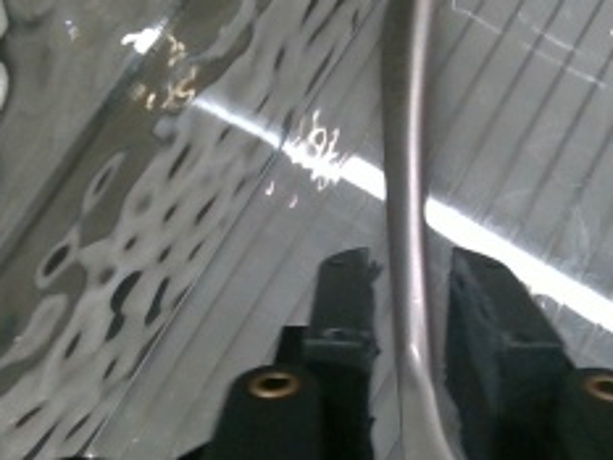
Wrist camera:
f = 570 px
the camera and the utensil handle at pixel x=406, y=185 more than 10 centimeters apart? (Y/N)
Y
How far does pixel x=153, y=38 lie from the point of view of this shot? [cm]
10.1 centimeters
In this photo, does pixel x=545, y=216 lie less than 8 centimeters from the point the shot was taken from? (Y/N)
N
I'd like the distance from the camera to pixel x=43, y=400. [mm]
122 millimeters
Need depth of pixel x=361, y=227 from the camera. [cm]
15.7 centimeters
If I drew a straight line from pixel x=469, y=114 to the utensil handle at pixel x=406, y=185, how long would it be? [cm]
2.9 centimeters
